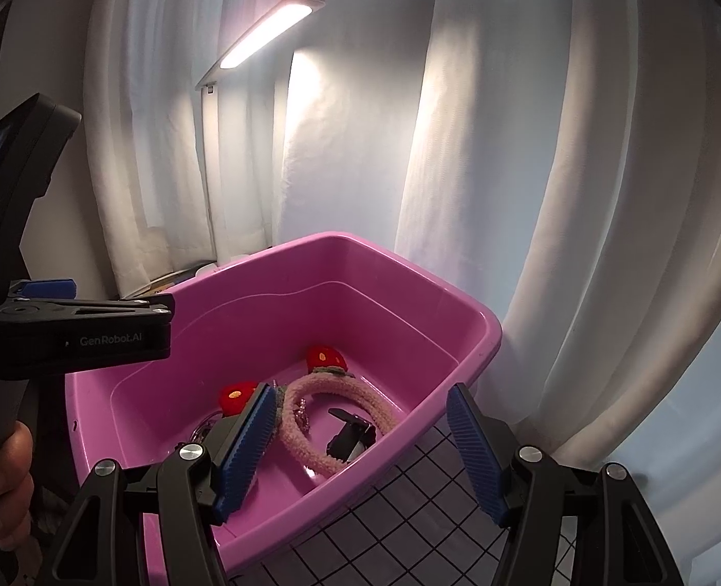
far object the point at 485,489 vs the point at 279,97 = The point at 279,97
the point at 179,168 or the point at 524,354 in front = The point at 524,354
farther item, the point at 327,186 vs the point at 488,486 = The point at 327,186
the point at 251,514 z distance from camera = 270 millimetres
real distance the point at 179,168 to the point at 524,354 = 650 millimetres
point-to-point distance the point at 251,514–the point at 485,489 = 313 millimetres
